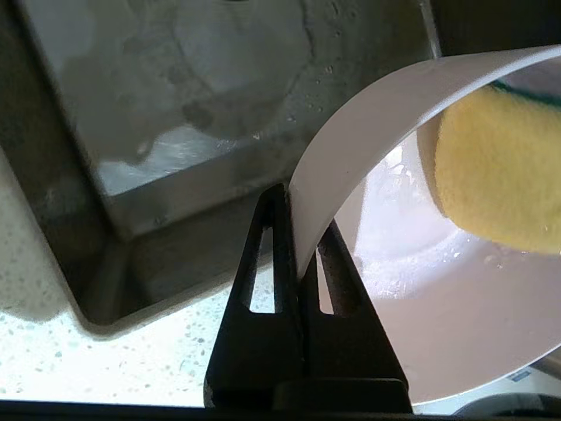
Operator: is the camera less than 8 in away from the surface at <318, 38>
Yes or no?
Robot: no
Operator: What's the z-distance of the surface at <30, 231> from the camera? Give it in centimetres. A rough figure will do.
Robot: It's roughly 21 cm from the lens.
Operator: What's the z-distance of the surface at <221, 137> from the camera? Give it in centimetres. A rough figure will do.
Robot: 45 cm.
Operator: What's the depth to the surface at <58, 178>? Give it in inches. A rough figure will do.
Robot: Close to 11 in.
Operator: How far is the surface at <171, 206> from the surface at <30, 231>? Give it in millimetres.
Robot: Approximately 229 mm.
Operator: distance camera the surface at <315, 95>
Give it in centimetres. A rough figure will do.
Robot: The camera is 48 cm from the surface at <315, 95>.
